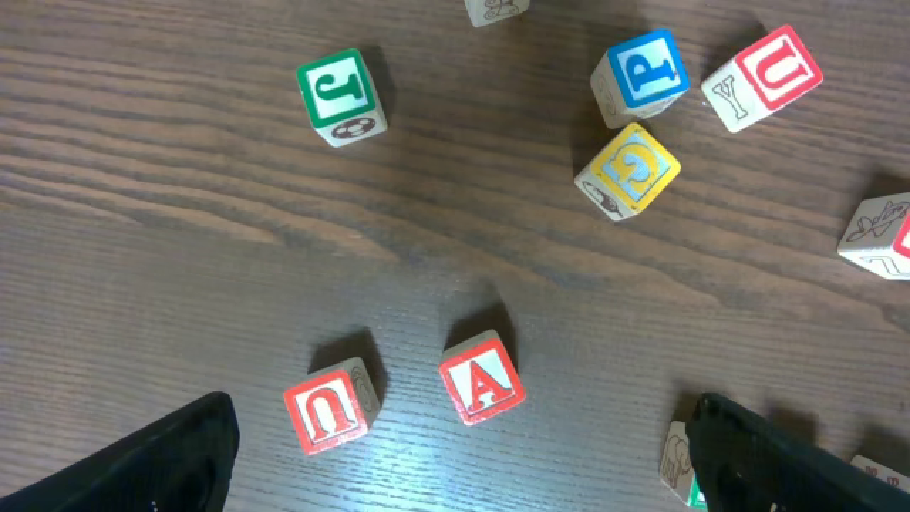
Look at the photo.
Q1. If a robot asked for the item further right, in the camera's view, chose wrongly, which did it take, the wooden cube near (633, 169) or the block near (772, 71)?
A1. The wooden cube.

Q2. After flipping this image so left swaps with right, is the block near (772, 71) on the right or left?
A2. Left.

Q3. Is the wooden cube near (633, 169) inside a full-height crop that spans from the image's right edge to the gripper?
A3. Yes.

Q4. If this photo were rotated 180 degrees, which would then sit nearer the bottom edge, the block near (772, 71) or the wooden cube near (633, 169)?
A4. The block.

